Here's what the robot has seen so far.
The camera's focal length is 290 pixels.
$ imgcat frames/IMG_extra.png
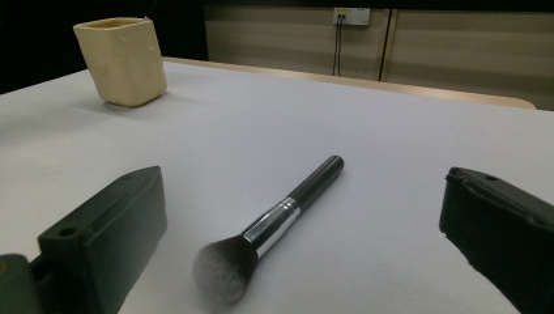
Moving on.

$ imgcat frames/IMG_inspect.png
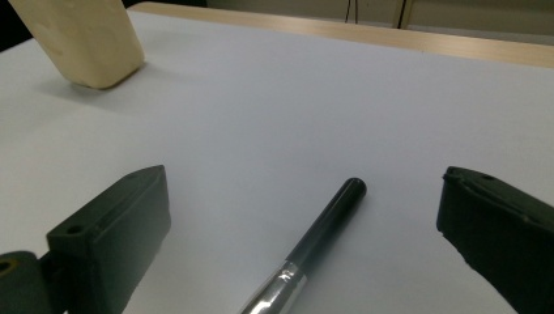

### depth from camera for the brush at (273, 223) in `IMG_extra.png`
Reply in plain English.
I'd say 199 mm.

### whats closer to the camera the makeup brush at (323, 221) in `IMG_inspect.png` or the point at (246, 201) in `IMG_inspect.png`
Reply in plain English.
The nearer one is the makeup brush at (323, 221) in `IMG_inspect.png`.

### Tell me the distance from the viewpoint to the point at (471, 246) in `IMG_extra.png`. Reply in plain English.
Roughly 79 mm from the viewpoint.

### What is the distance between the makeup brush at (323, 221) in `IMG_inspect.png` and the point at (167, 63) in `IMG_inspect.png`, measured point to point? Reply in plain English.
Just about 302 mm.

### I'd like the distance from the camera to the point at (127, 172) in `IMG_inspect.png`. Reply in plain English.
About 243 mm.

